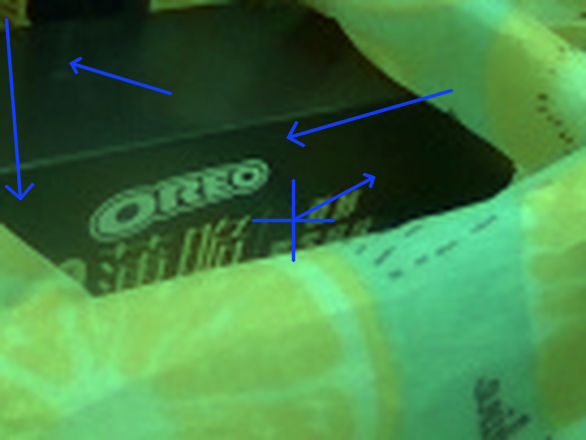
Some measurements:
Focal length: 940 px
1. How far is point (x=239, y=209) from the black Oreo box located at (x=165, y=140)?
2.9 centimetres
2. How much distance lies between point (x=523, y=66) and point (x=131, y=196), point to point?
7.7 centimetres
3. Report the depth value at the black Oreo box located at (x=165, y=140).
17.6 centimetres
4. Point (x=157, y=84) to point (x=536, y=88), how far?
7.2 centimetres
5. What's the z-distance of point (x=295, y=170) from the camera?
20.2 centimetres
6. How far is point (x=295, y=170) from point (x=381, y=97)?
2.4 centimetres
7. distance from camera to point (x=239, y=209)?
19.9 centimetres
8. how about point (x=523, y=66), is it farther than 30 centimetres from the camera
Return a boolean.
false
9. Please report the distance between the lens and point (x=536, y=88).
18.2 centimetres
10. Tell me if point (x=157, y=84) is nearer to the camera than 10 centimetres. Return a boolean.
false
